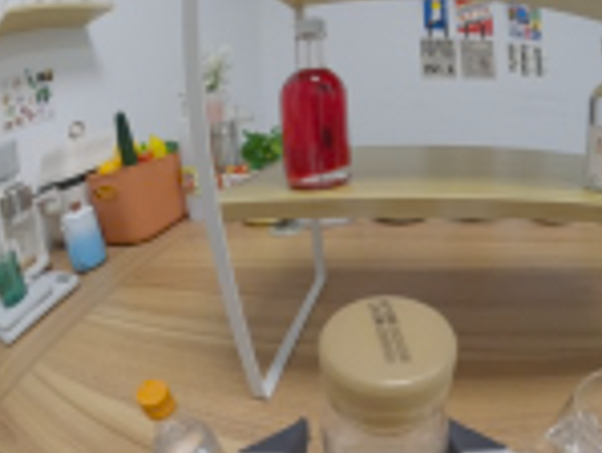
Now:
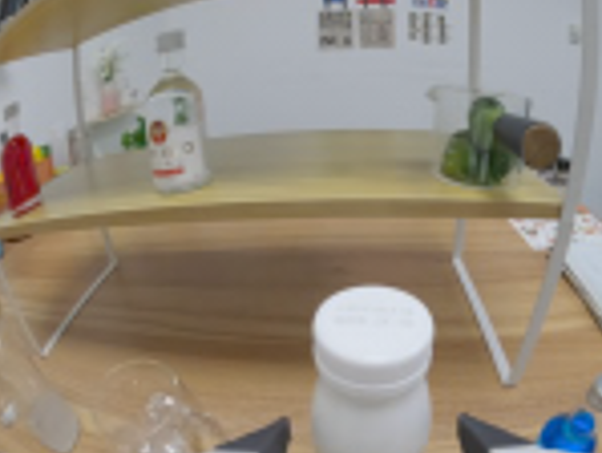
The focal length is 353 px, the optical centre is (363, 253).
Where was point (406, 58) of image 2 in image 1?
[507, 90]
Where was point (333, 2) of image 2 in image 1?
[434, 29]
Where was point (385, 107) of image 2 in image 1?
[488, 138]
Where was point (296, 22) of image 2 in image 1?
[399, 48]
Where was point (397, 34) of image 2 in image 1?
[498, 65]
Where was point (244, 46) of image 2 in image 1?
[346, 70]
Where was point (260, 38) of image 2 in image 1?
[363, 63]
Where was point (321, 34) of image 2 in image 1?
[424, 62]
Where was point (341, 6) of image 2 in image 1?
[442, 34]
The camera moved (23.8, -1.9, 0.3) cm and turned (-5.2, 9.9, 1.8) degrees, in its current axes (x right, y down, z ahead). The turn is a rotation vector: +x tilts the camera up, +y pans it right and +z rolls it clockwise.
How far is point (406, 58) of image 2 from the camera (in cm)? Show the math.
Same point in image 1: (507, 90)
Lens distortion: too large to triangulate
Estimated depth: about 172.7 cm
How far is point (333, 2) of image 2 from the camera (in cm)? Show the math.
Same point in image 1: (434, 29)
Lens distortion: too large to triangulate
Estimated depth: about 155.0 cm
